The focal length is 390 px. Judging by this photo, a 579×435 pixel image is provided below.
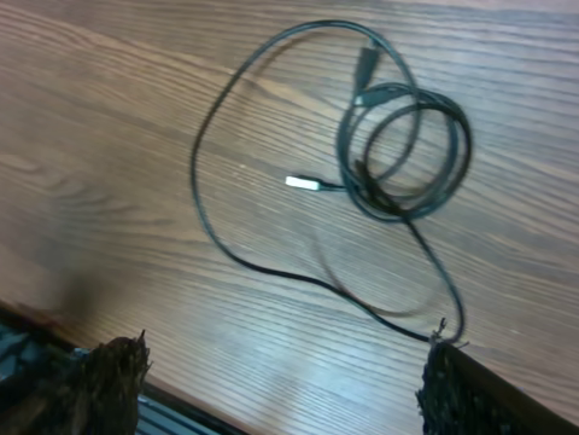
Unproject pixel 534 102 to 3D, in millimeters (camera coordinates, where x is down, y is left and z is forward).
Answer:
(-90, -192, 302)

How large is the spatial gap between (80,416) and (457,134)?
0.326 meters

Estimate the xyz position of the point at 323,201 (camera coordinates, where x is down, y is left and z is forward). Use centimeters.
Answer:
(-1.5, -3.2, 36.4)

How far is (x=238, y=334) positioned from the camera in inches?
16.41

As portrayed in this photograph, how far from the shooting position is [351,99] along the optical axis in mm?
340

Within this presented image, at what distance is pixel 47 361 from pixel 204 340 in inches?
7.66

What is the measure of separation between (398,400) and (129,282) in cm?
31.3

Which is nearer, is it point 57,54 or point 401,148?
point 401,148

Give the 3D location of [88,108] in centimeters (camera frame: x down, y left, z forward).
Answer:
(-11.7, 21.5, 41.6)

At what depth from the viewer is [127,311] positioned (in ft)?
1.486

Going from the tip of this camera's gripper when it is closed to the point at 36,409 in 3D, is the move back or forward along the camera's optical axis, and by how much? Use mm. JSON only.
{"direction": "back", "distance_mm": 36}

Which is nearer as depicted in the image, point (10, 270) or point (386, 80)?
point (386, 80)

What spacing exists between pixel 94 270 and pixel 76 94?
0.646ft

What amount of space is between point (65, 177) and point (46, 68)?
0.390 feet

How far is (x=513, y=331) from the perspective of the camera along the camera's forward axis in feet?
1.111

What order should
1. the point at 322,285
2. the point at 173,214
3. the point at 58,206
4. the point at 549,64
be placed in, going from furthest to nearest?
the point at 58,206, the point at 173,214, the point at 322,285, the point at 549,64

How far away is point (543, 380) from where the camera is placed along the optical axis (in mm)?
339

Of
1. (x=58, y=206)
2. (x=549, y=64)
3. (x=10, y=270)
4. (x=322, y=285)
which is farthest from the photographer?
(x=10, y=270)

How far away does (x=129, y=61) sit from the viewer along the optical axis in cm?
39.3

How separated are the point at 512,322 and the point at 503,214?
9.5 centimetres

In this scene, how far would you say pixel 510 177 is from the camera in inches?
12.47

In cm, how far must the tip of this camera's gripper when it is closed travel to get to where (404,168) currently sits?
27.4

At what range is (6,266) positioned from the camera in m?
0.494

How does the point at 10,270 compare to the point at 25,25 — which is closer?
the point at 25,25

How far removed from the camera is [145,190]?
0.416m

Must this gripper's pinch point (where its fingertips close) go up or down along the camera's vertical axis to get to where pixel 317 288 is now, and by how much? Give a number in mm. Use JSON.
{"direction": "down", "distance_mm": 34}

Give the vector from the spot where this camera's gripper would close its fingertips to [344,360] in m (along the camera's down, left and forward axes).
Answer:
(0.108, -0.055, 0.294)
